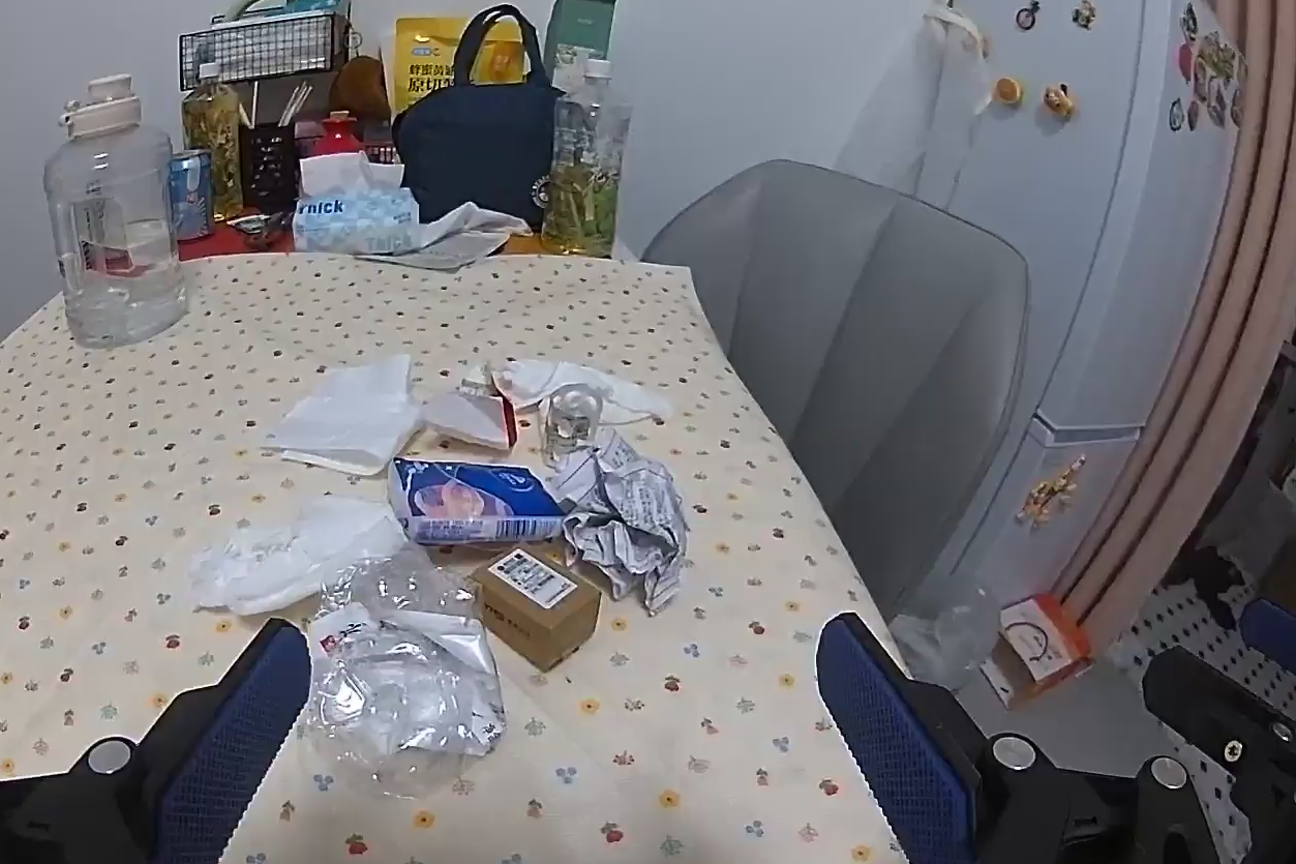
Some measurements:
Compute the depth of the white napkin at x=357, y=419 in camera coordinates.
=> 14.3 inches
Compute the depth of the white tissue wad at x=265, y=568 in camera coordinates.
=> 9.8 inches
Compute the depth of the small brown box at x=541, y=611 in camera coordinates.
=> 9.6 inches
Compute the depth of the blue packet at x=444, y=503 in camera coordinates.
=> 10.8 inches
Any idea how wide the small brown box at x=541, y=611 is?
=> 2.1 inches
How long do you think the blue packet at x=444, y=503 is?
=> 3.0 inches
